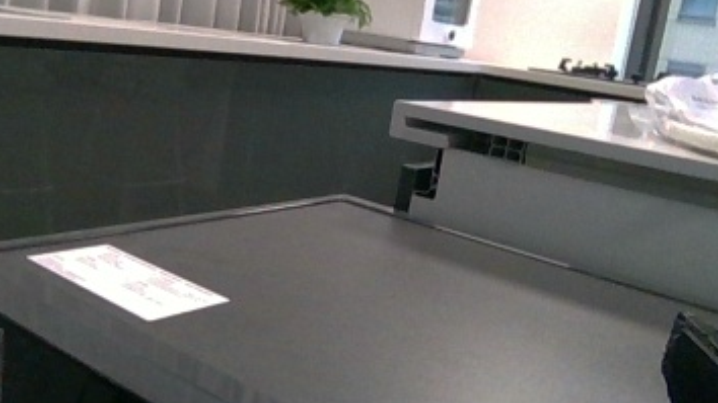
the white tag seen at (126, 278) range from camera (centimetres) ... 52.3
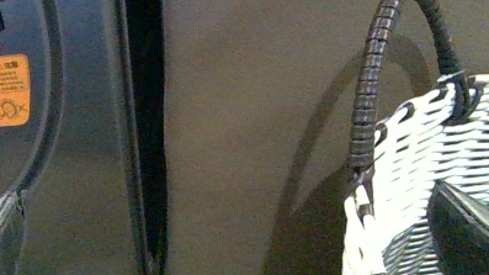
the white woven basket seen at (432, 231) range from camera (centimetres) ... 9.9
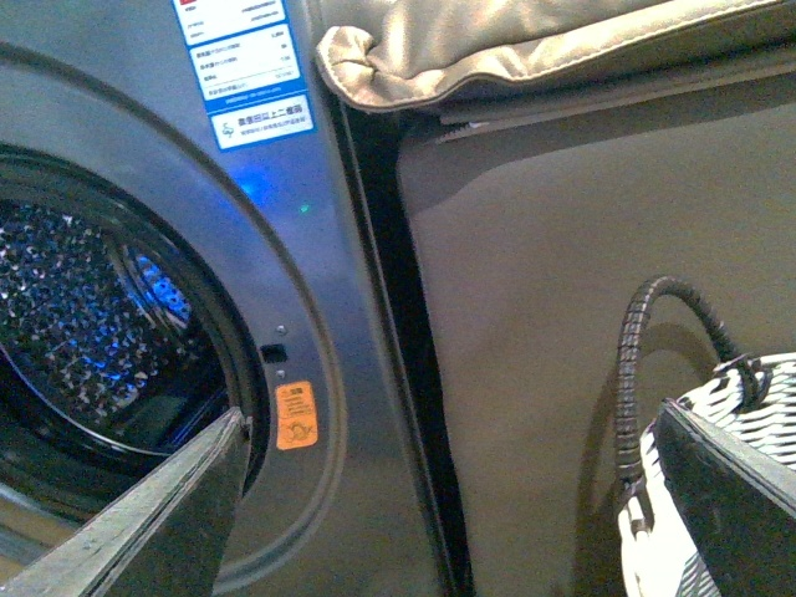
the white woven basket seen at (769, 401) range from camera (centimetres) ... 32.3
